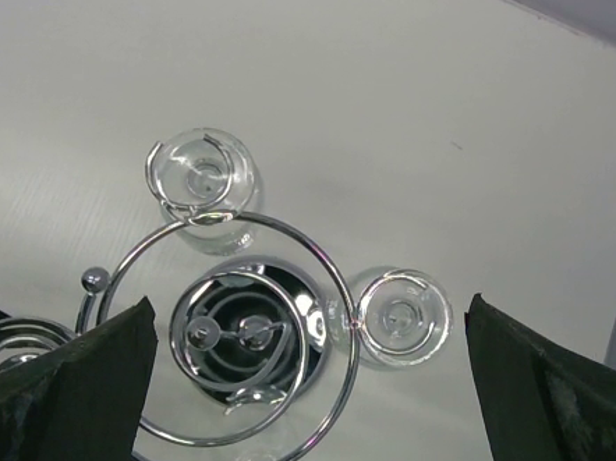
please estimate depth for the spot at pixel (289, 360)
That's 51.3 centimeters.
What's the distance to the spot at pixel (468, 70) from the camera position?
Approximately 59.3 centimeters.
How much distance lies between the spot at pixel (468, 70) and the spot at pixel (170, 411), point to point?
Around 46.6 centimeters, point to point.
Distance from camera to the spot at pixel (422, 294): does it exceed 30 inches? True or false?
False.
